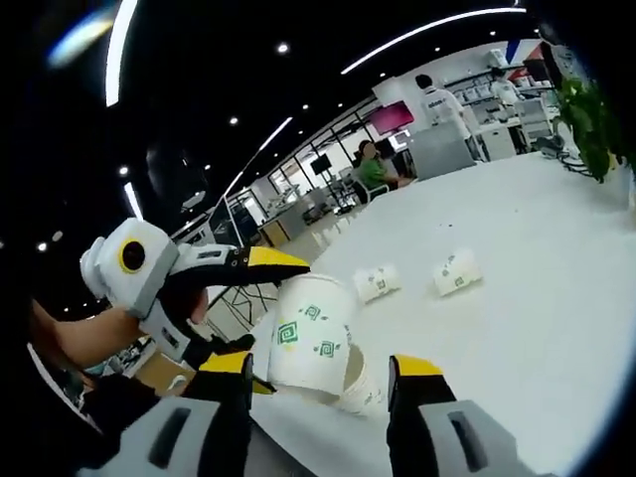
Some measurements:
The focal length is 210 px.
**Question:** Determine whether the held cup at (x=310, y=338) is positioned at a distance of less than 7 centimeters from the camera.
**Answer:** No.

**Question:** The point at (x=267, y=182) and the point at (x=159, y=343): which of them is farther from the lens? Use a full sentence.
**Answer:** Ranking the point at (x=267, y=182) and the point at (x=159, y=343) by depth, the farther comes out as the point at (x=267, y=182).

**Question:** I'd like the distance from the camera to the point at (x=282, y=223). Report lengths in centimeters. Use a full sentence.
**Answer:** From where the picture was taken, the point at (x=282, y=223) is about 515.5 centimeters away.

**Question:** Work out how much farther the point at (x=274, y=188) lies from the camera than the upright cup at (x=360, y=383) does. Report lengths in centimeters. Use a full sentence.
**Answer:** The range offset of the point at (x=274, y=188) beyond the upright cup at (x=360, y=383) is 542.8 centimeters.

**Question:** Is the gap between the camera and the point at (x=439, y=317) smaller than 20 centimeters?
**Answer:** No.

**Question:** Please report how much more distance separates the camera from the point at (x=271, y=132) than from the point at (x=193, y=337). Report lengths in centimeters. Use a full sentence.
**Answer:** The distance from the camera to the point at (x=271, y=132) exceeds that to the point at (x=193, y=337) by 391.0 centimeters.

